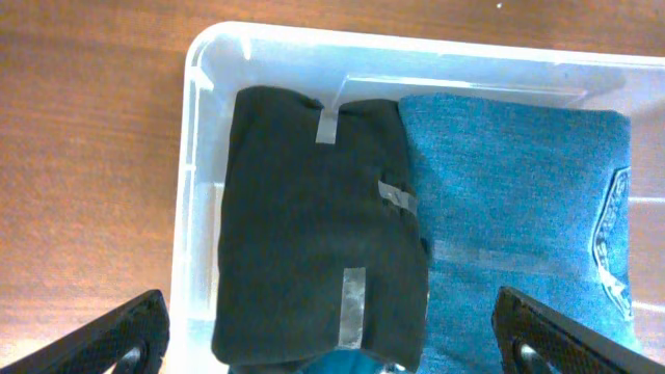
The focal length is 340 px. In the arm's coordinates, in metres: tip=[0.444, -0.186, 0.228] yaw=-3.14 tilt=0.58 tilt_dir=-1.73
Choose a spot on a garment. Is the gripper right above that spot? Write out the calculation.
Garment: pixel (313, 224)
Going straight down, the gripper lands at: (314, 268)
Gap right in the image ≈ -0.001 m
Gap up in the image ≈ 0.024 m
Image right, in the arm's axes = (cos(yaw), sin(yaw)) = (cos(-3.14), sin(-3.14)) = (-1.000, -0.002)
Image up, in the arm's axes = (-sin(yaw), cos(yaw)) = (0.002, -1.000)
Move = gap right · image right + gap up · image up = -0.001 · (-1.000, -0.002) + 0.024 · (0.002, -1.000) = (0.001, -0.024) m
Target = tip + move = (0.444, -0.186) + (0.001, -0.024) = (0.445, -0.210) m
Length of the move = √(0.001² + (-0.024)²) = 0.024 m
Lined up (within 0.02 m)? 0.024 ≥ 0.02, so no
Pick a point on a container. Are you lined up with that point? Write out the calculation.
Container: pixel (343, 67)
Going straight down, the gripper lands at: (314, 268)
Gap right in the image ≈ 0.019 m
Gap up in the image ≈ 0.133 m
Image right, in the arm's axes = (cos(yaw), sin(yaw)) = (cos(-3.14), sin(-3.14)) = (-1.000, -0.002)
Image up, in the arm's axes = (-sin(yaw), cos(yaw)) = (0.002, -1.000)
Move = gap right · image right + gap up · image up = 0.019 · (-1.000, -0.002) + 0.133 · (0.002, -1.000) = (-0.019, -0.133) m
Target = tip + move = (0.444, -0.186) + (-0.019, -0.133) = (0.425, -0.319) m
Length of the move = √((-0.019)² + (-0.133)²) = 0.134 m
Lined up (within 0.02 m)? 0.134 ≥ 0.02, so no
